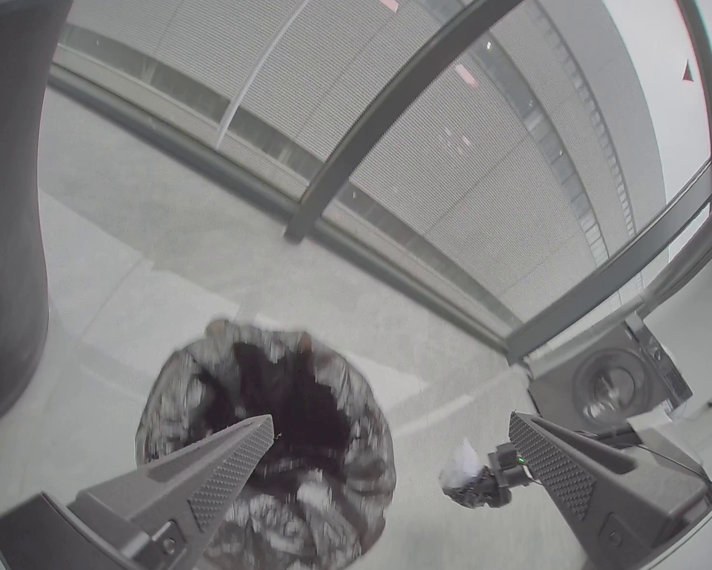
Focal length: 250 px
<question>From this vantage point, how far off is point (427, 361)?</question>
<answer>About 845 mm.</answer>
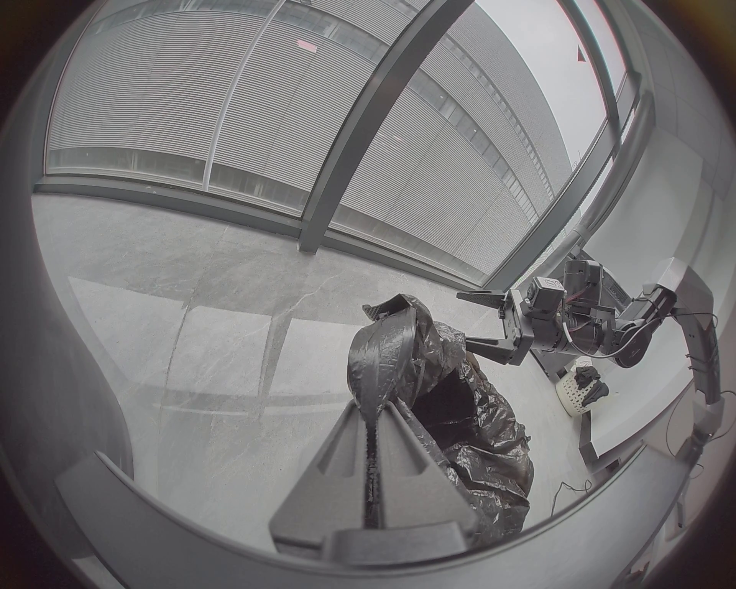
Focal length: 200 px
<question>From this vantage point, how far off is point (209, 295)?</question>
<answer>About 365 mm.</answer>
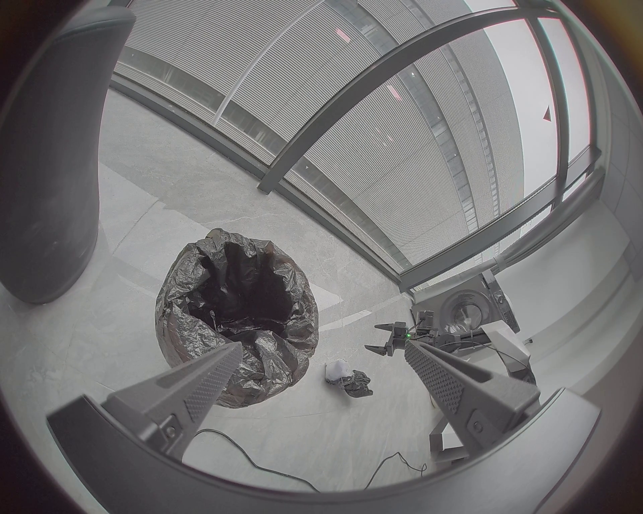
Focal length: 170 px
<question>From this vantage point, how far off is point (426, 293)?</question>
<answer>About 1570 mm.</answer>
